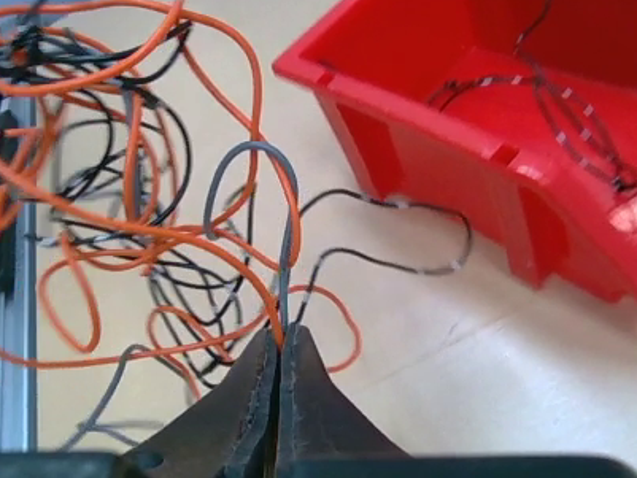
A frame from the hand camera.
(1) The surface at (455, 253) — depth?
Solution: 11.0 in
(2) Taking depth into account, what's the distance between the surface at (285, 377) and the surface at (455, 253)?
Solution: 7.3 in
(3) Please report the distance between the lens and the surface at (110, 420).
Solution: 11.7 in
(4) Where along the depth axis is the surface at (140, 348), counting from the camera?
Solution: 12.4 in
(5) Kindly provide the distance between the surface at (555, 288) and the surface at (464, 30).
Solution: 5.9 in
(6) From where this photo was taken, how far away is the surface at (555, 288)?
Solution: 9.9 in
